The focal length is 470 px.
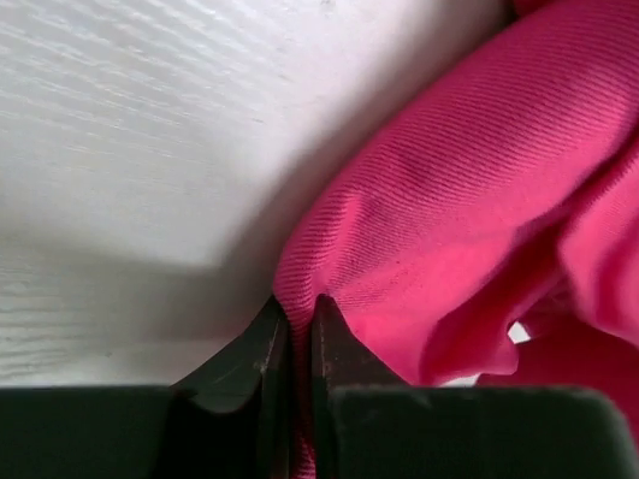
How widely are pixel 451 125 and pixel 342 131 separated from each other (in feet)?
0.090

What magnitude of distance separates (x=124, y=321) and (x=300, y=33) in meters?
0.077

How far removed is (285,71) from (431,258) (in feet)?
0.268

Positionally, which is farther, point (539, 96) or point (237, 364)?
point (539, 96)

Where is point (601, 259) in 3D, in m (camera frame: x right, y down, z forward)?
(0.105, 0.007, 0.174)

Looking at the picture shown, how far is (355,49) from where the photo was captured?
0.106m

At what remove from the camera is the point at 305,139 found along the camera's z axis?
11.4 centimetres

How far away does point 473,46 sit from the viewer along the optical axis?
0.443 feet

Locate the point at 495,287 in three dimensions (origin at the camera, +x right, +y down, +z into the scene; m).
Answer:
(0.073, 0.020, 0.195)

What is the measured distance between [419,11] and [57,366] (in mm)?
119

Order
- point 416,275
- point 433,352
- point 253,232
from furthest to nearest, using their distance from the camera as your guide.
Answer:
point 433,352, point 416,275, point 253,232

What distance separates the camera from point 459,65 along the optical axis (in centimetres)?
12.7

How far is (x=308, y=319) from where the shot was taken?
0.409 ft

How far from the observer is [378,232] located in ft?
0.417

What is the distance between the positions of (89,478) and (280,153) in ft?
0.294

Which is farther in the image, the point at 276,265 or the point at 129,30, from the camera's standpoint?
the point at 276,265

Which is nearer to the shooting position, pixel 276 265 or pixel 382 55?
pixel 382 55

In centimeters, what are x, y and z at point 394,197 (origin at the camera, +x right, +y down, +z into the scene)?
(1.9, -1.1, 12.1)

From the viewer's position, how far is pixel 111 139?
0.270 feet

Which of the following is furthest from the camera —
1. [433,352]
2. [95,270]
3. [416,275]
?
[433,352]

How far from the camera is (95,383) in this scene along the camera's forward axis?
0.121 metres

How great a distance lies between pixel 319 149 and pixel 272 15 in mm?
39

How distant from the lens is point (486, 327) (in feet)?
0.641
